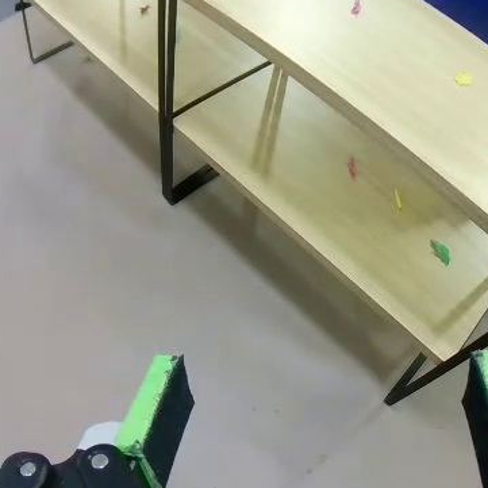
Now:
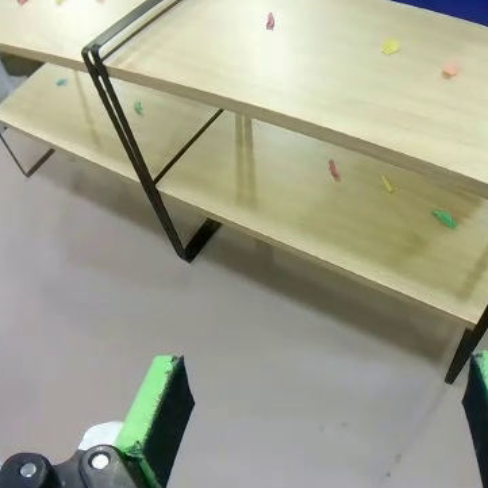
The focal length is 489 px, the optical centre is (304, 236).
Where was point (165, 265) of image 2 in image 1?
[147, 201]
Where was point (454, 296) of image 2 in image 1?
[430, 328]
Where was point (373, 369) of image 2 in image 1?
[320, 368]
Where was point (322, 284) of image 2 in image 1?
[295, 270]
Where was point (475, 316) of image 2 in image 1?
[444, 354]
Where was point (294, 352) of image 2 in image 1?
[249, 326]
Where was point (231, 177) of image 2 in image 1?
[250, 139]
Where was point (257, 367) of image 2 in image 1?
[209, 330]
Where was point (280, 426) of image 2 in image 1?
[215, 395]
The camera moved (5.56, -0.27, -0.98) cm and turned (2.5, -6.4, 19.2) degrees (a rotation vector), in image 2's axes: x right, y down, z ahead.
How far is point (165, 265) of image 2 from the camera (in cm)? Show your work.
Same point in image 1: (147, 201)
Lens distortion: too large to triangulate
Depth ≈ 69.1 cm
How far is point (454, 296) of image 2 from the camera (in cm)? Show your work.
Same point in image 1: (430, 328)
Lens distortion: too large to triangulate
Depth ≈ 45.1 cm
